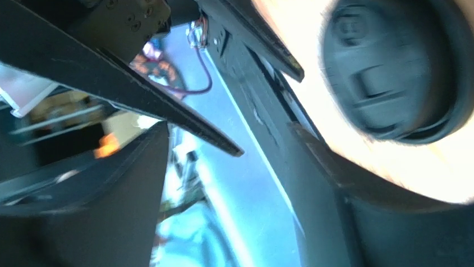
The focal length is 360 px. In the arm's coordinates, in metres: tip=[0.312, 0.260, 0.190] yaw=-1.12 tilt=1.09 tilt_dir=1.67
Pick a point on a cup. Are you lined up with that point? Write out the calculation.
Cup: at (435, 34)
Going straight down, the gripper lands at: (360, 79)
Offset right in the image ≈ 0.027 m
Offset up in the image ≈ 0.033 m
Image right, in the arm's axes = (cos(yaw), sin(yaw)) = (cos(-1.12), sin(-1.12)) = (0.436, -0.900)
Image up, in the arm's axes = (-sin(yaw), cos(yaw)) = (0.900, 0.436)
Move = offset right * image right + offset up * image up = 0.027 * (0.436, -0.900) + 0.033 * (0.900, 0.436) = (0.041, -0.010) m
New position = tip + move = (0.312, 0.260) + (0.041, -0.010) = (0.353, 0.250) m
Length of the move = sqrt(0.041^2 + (-0.010)^2) = 0.042 m
Lined up (within 0.02 m)? 0.042 >= 0.02, so no
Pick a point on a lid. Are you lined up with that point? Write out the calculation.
Lid: at (390, 59)
Going straight down, the gripper lands at: (360, 79)
Offset right in the image ≈ 0.014 m
Offset up in the image ≈ 0.018 m
Image right, in the arm's axes = (cos(yaw), sin(yaw)) = (cos(-1.12), sin(-1.12)) = (0.436, -0.900)
Image up, in the arm's axes = (-sin(yaw), cos(yaw)) = (0.900, 0.436)
Move = offset right * image right + offset up * image up = 0.014 * (0.436, -0.900) + 0.018 * (0.900, 0.436) = (0.022, -0.005) m
New position = tip + move = (0.312, 0.260) + (0.022, -0.005) = (0.334, 0.255) m
Length of the move = sqrt(0.022^2 + (-0.005)^2) = 0.023 m
Lined up (within 0.02 m)? 0.023 >= 0.02, so no
